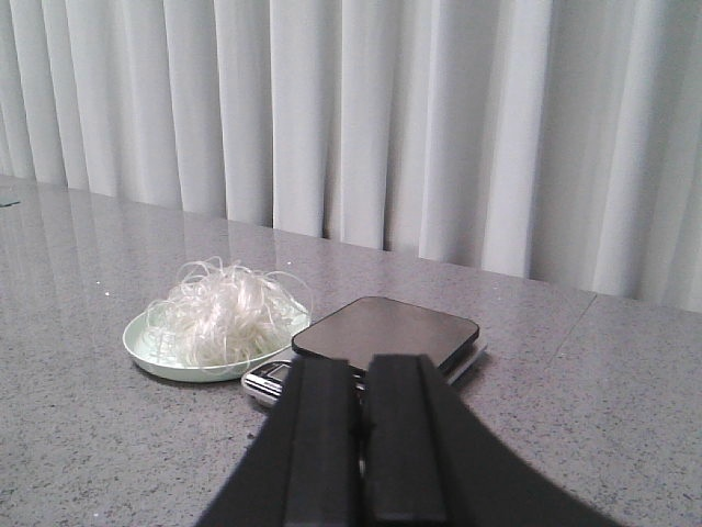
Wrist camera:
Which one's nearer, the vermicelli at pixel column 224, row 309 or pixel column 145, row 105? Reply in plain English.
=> The vermicelli at pixel column 224, row 309, I think.
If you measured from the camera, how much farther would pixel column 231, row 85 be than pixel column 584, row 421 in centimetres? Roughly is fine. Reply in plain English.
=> 55 cm farther.
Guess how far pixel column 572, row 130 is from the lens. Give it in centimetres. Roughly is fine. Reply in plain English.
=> Estimated at 71 cm.
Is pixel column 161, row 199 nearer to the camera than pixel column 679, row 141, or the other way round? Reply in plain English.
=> Pixel column 679, row 141 is nearer the lens.
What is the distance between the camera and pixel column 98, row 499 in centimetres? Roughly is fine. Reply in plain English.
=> The camera is 35 cm from pixel column 98, row 499.
